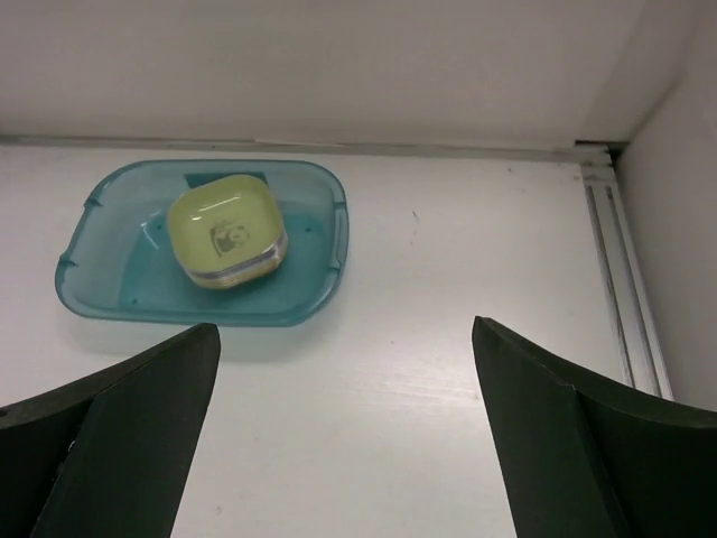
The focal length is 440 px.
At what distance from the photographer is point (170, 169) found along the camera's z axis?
2.111 ft

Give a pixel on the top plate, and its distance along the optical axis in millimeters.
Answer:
[252,214], 613 millimeters

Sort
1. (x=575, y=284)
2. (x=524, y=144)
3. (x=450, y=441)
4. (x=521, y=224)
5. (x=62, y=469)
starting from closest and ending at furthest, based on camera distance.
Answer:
(x=62, y=469) → (x=450, y=441) → (x=575, y=284) → (x=521, y=224) → (x=524, y=144)

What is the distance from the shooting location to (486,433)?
1.682 feet

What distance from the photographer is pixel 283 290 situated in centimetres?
61.8

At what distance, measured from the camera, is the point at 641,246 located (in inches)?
25.26

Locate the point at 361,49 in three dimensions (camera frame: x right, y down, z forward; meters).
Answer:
(0.001, -0.301, 0.596)

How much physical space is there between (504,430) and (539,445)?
0.93 inches

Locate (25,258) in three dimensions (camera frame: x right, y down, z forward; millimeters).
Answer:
(-512, -21, 668)

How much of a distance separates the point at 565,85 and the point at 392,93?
0.803ft

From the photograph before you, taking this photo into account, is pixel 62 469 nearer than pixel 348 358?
Yes

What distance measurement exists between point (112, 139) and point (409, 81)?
0.537 m

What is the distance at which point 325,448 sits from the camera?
51.3 cm

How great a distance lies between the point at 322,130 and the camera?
28.97 inches

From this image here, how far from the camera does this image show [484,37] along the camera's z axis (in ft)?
1.861

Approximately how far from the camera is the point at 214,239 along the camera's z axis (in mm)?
613

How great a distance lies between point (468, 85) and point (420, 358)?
39.3 cm

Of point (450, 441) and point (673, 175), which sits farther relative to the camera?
point (673, 175)
